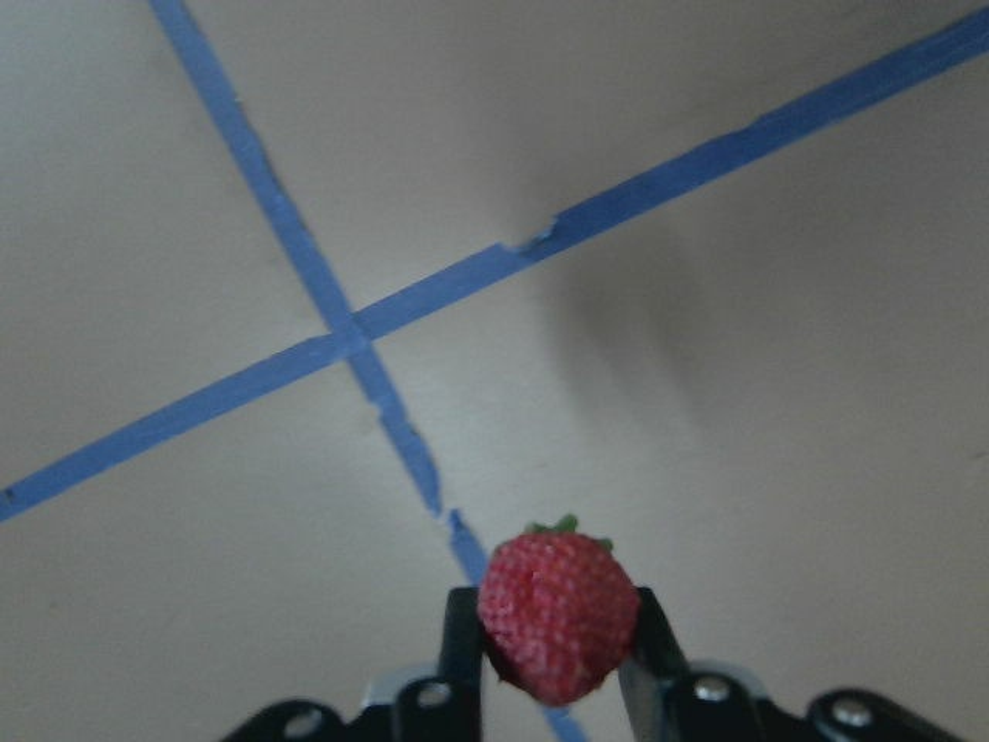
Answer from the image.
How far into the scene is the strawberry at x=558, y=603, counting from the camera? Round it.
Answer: The camera is 5 in from the strawberry at x=558, y=603.
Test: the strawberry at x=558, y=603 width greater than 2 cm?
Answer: yes
